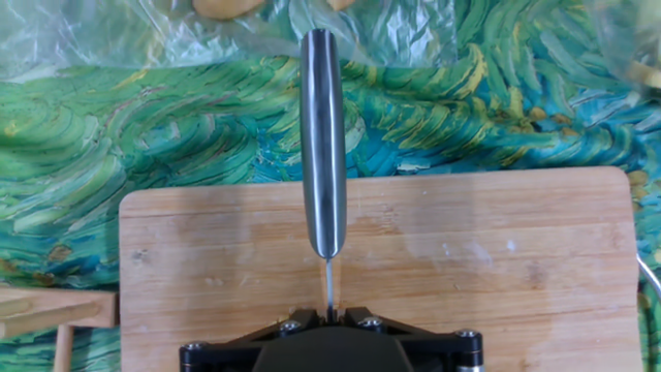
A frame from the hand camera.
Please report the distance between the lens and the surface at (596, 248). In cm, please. ~29.9 cm
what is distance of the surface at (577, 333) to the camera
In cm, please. ~29.6 cm
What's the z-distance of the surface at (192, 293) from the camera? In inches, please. ~12.3 in
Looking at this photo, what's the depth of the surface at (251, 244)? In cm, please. ~31.3 cm
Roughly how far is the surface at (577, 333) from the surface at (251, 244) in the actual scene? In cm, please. ~19.3 cm
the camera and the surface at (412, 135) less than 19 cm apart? No
